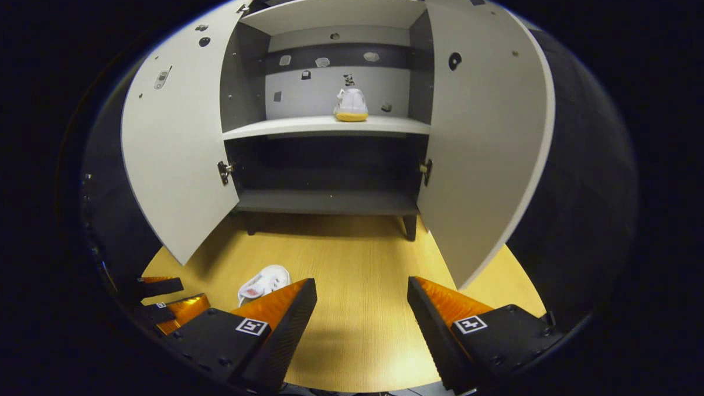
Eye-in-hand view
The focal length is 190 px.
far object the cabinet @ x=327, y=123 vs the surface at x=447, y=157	cabinet @ x=327, y=123
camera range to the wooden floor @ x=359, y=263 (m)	0.43
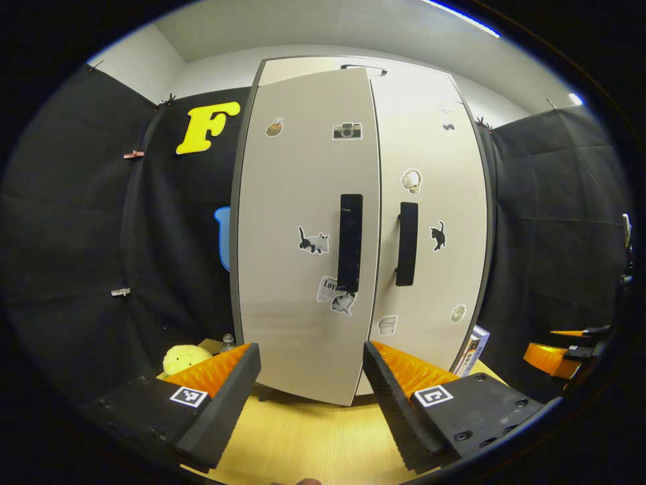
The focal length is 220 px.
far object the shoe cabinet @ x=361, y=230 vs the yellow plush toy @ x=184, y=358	yellow plush toy
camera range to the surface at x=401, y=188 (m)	0.31
